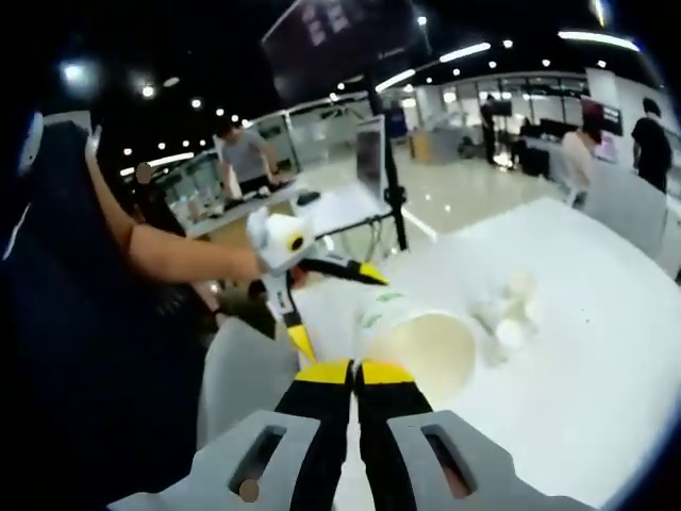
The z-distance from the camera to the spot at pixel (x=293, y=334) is 250 mm.
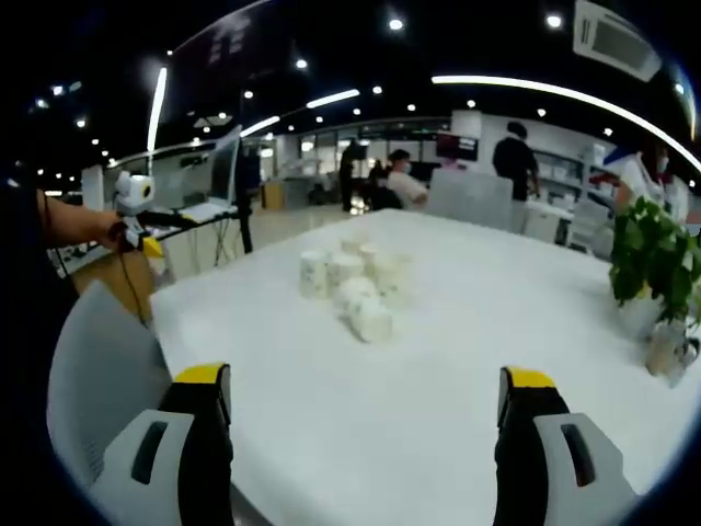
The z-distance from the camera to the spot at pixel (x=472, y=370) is 268 mm.
